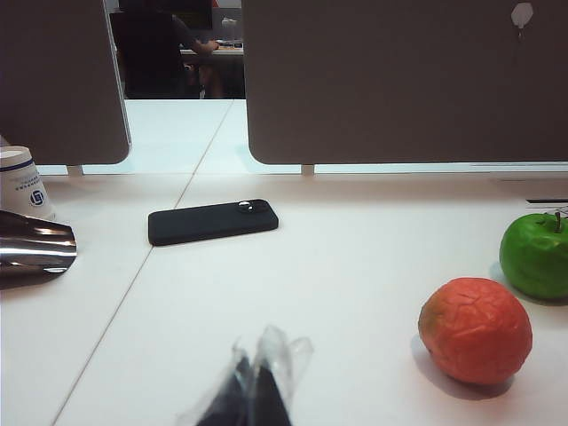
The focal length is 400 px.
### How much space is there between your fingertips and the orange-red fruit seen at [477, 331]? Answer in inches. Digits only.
8.7

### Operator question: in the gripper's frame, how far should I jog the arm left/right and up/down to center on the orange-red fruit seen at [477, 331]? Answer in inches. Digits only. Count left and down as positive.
[-5.1, 4.7]

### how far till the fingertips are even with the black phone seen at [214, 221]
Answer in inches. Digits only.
15.1

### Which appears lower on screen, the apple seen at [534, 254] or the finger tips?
the finger tips

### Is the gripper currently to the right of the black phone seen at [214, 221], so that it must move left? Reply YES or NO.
YES

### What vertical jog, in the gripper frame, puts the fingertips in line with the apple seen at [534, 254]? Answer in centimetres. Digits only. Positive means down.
13.0

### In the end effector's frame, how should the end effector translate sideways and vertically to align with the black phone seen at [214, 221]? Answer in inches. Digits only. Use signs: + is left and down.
[3.7, 7.1]

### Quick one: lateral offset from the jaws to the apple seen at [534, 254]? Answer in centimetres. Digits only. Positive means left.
-22.7

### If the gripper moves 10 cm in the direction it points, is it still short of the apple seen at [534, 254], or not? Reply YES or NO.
YES

